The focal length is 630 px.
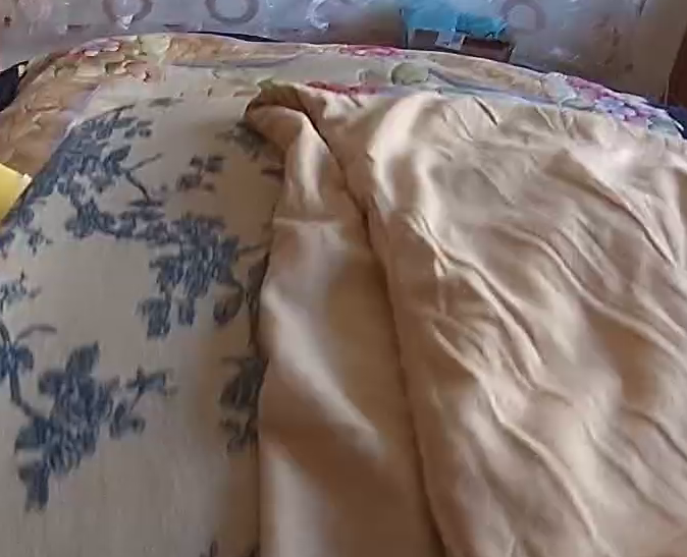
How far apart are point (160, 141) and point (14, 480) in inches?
7.59

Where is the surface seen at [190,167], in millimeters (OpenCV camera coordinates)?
(-68, -51, 273)

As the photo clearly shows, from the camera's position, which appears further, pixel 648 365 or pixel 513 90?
pixel 513 90

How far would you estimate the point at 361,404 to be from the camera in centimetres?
16.4

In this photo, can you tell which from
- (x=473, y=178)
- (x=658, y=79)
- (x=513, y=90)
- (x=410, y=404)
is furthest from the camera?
(x=658, y=79)

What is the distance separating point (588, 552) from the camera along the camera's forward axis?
0.12 m

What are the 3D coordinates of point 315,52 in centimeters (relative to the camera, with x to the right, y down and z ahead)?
(-6.5, -48.1, 126.5)

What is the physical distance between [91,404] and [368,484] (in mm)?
80

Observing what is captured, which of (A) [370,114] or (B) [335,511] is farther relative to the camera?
(A) [370,114]

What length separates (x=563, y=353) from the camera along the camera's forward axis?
0.18m

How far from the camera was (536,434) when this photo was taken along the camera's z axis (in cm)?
15.2

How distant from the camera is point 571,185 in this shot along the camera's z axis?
0.27m

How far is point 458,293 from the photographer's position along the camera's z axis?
0.634ft

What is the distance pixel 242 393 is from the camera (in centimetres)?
17.0

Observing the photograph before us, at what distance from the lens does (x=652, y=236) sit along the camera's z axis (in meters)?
0.24

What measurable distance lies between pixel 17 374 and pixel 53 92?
0.98 m

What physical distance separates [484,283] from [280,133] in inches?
5.50
